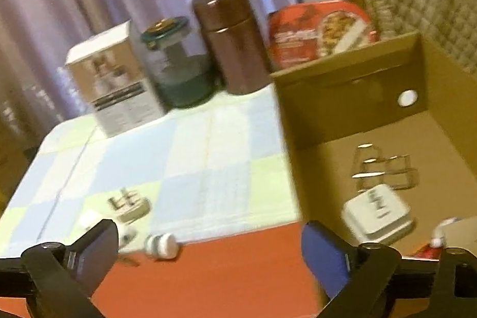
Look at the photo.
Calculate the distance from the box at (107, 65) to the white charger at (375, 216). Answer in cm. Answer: 54.8 centimetres
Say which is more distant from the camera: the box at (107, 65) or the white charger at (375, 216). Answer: the box
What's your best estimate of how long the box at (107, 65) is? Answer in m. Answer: 0.205 metres
